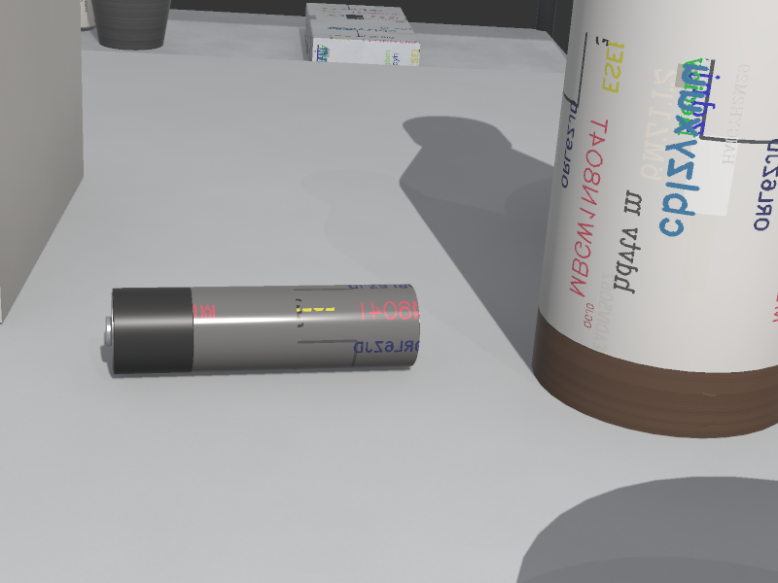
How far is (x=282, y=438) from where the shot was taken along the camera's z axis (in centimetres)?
26.4

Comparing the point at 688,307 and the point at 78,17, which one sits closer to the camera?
the point at 688,307

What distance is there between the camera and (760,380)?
0.904 feet

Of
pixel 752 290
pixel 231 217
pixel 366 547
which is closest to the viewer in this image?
pixel 366 547

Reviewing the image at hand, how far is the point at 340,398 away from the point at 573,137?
72 millimetres

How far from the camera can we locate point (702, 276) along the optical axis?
263mm

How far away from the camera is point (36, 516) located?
0.232 meters

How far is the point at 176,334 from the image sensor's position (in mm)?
278

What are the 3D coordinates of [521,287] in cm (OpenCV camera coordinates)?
(3.4, -0.1, 34.9)

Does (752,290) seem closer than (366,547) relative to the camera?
No

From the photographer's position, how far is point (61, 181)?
373 millimetres

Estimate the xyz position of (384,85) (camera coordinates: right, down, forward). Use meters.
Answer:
(-0.002, -0.085, 0.551)

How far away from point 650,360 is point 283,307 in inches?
3.02

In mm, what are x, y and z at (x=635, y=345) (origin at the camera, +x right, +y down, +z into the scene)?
(50, 11, 271)

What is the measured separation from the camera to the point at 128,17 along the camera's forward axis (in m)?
1.232

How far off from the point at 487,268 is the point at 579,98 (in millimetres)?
97

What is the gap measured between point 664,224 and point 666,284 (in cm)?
1.2

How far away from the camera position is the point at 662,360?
27.0 centimetres

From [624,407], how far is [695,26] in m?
0.079

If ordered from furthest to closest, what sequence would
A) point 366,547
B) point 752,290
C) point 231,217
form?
point 231,217, point 752,290, point 366,547

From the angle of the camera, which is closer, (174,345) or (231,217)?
(174,345)

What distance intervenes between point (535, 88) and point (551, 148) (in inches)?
3.60

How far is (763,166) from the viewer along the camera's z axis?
0.837 ft
